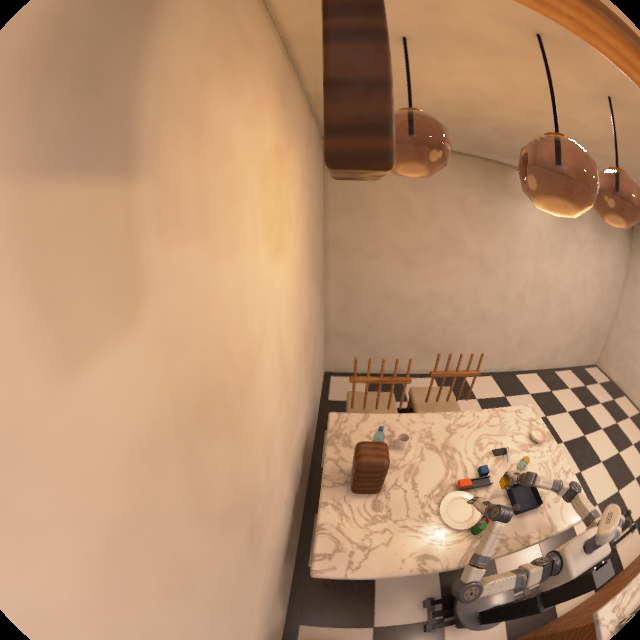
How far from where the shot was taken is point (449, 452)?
1.422 m

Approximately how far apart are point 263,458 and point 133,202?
83.6 cm

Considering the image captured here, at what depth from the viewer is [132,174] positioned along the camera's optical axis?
0.222 meters

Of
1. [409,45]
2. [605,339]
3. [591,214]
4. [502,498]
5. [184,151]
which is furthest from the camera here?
[605,339]

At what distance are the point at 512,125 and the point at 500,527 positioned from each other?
92.39 inches

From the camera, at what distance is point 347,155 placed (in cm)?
20.8

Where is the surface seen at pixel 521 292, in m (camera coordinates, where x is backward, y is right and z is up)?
(-2.854, 2.804, 0.383)

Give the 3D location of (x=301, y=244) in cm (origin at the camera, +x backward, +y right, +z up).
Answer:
(-144.8, -10.6, 43.3)

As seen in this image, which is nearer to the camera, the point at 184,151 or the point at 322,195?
the point at 184,151

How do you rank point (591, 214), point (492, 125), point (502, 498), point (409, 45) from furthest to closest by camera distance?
point (591, 214), point (492, 125), point (502, 498), point (409, 45)

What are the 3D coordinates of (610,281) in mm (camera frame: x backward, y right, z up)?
(-2468, 5131, 680)

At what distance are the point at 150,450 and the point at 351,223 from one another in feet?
9.430

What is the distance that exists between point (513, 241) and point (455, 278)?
3.259 feet

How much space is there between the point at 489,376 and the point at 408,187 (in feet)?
9.669

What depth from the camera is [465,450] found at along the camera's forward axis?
1.413 metres

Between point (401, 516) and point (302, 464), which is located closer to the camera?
point (401, 516)

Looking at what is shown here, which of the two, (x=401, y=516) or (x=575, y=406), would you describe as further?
(x=575, y=406)

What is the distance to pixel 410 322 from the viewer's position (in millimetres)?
3221

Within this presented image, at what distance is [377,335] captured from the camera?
10.972 ft

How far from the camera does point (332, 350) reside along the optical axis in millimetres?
3504

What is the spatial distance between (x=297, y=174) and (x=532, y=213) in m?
3.179

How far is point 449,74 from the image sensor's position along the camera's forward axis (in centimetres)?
76.9

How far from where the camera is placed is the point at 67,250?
155 mm
